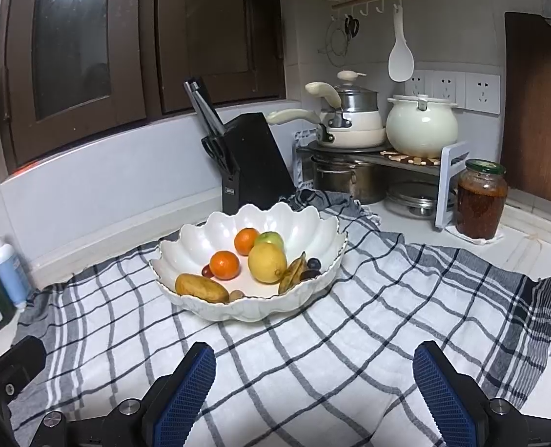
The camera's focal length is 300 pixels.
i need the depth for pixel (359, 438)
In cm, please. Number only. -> 20.2
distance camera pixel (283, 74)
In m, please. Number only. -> 0.815
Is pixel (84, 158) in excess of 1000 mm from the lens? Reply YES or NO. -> NO
